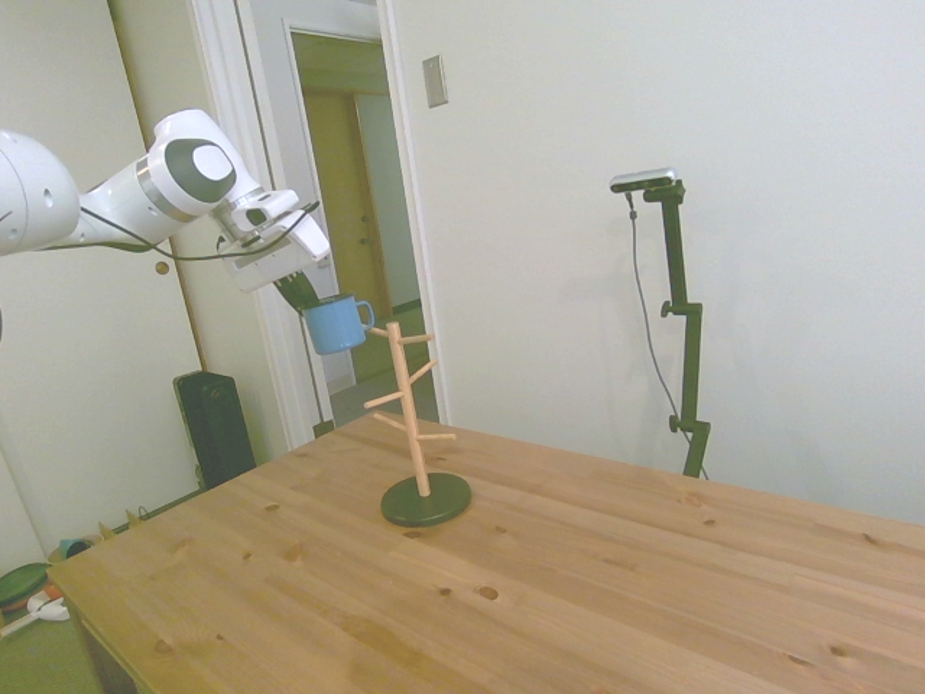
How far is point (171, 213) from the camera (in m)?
0.720
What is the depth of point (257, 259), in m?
0.862
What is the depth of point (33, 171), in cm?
49.7
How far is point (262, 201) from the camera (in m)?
0.797
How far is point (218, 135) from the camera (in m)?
0.789
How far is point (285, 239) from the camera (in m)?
0.816
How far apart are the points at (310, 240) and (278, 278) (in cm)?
11.0
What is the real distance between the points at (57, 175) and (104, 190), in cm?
22.3
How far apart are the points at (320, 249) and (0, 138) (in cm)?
38.0
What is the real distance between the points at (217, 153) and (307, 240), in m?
0.155
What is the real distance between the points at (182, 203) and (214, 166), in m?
0.064
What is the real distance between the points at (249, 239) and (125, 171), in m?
0.172
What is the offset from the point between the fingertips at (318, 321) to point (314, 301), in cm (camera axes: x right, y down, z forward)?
-0.3, -3.1, -1.7
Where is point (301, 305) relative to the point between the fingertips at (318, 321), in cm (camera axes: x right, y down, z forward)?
-2.2, -2.4, -2.0
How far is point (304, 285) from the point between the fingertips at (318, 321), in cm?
6.5
